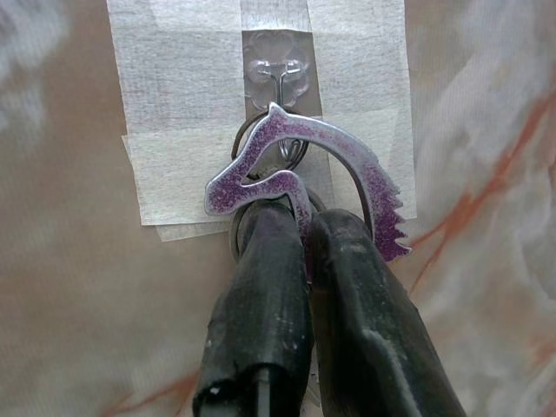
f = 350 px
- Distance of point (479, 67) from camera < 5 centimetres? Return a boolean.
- false
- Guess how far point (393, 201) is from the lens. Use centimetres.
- ~11.4 centimetres
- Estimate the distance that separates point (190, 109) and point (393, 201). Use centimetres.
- ~7.0 centimetres
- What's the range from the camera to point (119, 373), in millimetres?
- ~116 millimetres
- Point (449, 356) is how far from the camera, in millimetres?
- ~160 millimetres
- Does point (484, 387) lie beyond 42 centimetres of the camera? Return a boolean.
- false
